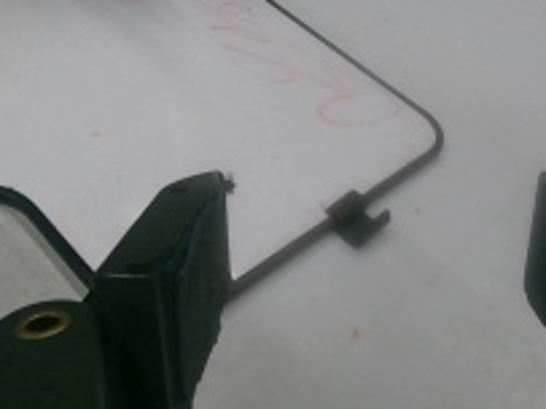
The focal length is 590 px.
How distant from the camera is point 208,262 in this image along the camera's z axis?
0.09 meters

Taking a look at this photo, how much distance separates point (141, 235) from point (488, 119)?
0.23 m

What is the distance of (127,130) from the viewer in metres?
0.23

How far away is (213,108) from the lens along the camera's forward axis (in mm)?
242

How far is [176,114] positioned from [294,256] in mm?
79

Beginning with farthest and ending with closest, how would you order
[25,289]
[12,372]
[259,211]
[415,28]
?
[415,28]
[259,211]
[25,289]
[12,372]

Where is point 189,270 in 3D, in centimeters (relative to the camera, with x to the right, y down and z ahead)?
(-1.1, 0.9, 8.0)

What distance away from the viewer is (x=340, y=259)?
204 mm

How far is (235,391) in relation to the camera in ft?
0.55

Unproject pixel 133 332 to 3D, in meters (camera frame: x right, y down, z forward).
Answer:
(-0.017, 0.016, 0.074)

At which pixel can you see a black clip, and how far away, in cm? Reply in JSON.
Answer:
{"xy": [356, 221], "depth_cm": 21.4}

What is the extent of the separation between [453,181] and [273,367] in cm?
11.5

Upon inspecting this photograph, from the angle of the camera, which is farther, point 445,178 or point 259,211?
point 445,178

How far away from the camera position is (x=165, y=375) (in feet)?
0.25

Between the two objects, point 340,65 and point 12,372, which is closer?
point 12,372

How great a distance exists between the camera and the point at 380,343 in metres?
0.18

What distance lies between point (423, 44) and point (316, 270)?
0.543 ft

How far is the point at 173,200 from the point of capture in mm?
93
